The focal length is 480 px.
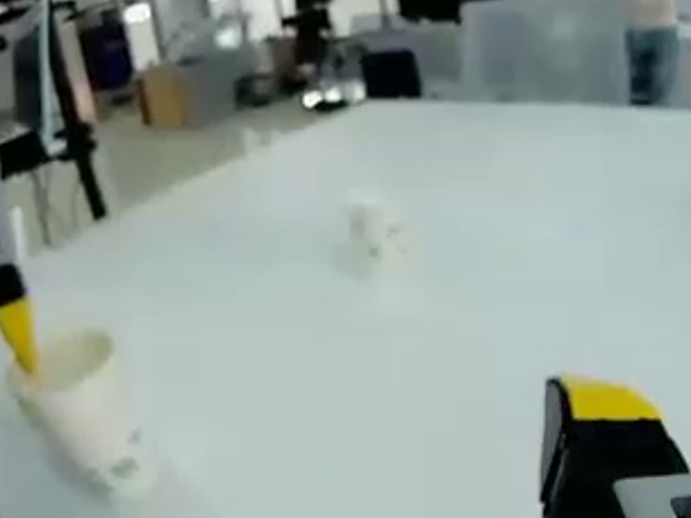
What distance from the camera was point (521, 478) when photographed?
0.872 feet

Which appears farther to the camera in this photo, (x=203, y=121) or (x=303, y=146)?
(x=203, y=121)

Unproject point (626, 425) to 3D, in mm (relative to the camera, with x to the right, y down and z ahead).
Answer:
(59, 37, 84)

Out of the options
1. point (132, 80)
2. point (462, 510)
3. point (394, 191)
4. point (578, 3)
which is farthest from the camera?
point (132, 80)

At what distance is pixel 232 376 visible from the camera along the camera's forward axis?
1.273 ft

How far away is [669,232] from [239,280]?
49.8 centimetres

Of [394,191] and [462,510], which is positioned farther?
[394,191]

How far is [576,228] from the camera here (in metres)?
0.522

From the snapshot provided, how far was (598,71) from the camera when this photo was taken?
946mm

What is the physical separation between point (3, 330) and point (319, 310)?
294 mm

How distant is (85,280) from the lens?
566mm

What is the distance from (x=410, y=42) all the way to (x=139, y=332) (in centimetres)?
438.2

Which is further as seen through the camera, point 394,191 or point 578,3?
point 578,3

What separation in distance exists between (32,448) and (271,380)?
0.672 ft

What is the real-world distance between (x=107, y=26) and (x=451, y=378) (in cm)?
543.5

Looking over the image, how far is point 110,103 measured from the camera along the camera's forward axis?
474.0 cm

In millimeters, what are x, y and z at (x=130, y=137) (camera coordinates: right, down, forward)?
(-2362, -1308, 4839)

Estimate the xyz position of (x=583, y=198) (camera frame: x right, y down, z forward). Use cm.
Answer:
(31.7, -6.5, 58.4)

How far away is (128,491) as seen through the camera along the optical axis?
269 millimetres

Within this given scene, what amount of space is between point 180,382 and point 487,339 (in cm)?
25.6

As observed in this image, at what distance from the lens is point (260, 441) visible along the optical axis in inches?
12.67

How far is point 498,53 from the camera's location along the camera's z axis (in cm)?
109.0

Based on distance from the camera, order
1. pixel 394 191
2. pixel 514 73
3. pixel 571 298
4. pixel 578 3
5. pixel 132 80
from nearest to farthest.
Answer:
pixel 571 298 < pixel 394 191 < pixel 578 3 < pixel 514 73 < pixel 132 80
